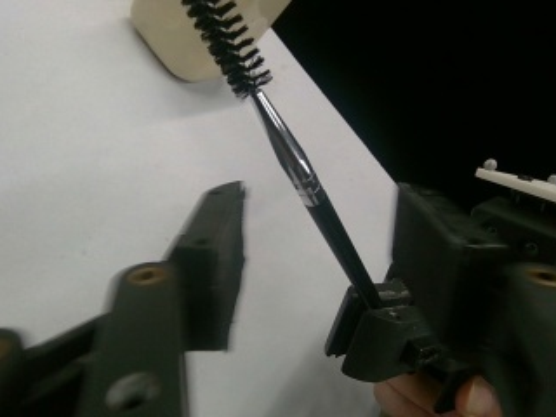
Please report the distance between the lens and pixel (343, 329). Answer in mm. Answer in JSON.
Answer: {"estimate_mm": 126}
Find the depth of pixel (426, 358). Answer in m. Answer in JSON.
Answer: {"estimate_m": 0.125}
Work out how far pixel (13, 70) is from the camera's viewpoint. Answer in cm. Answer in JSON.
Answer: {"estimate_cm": 21.8}
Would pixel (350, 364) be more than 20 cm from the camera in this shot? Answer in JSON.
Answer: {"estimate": false}
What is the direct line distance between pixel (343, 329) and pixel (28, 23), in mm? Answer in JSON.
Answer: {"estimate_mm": 269}
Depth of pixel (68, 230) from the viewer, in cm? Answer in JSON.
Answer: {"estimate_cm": 19.2}
